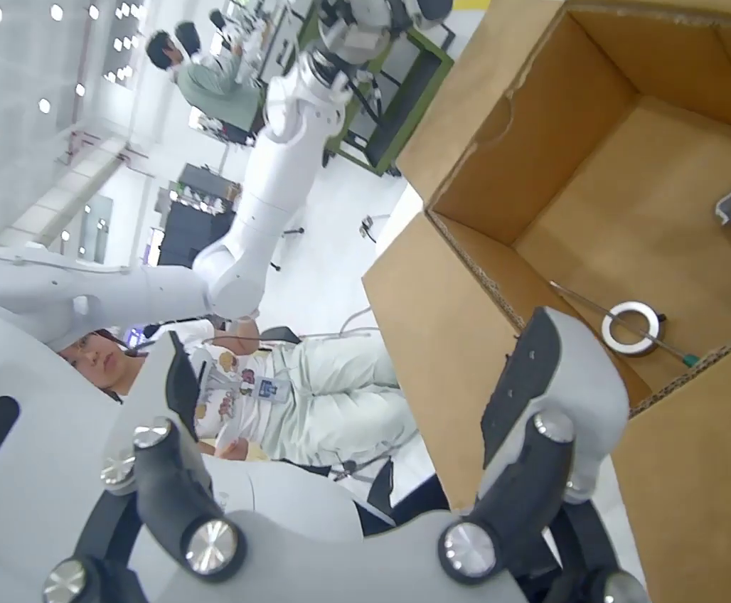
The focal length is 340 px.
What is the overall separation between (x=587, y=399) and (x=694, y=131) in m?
0.413

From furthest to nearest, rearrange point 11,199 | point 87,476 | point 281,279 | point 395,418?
point 11,199 → point 281,279 → point 395,418 → point 87,476

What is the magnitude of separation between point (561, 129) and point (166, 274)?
0.555 metres

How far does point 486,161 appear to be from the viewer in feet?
1.281

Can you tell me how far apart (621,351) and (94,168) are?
699.2cm

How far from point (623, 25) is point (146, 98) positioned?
6.843m

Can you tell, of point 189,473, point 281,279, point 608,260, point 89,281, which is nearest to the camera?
point 189,473

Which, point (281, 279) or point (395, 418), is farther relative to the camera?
point (281, 279)

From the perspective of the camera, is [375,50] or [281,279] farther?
[281,279]

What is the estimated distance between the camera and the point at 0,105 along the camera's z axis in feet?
12.124

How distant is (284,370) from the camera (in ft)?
3.351

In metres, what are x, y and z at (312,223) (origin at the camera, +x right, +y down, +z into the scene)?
(-0.471, -0.670, 2.899)

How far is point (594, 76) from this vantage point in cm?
34.8

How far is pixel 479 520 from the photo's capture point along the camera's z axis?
62 mm

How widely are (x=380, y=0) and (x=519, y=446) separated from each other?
453 mm

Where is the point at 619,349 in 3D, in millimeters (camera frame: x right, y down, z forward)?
(252, 47, 327)

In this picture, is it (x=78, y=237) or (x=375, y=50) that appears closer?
(x=375, y=50)

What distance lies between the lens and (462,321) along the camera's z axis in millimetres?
314

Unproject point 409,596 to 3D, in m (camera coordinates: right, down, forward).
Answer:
(0.007, 0.047, 0.050)

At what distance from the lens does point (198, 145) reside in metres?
5.535

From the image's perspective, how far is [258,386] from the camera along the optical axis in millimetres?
979

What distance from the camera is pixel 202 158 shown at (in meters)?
5.595

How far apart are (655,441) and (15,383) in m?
0.478
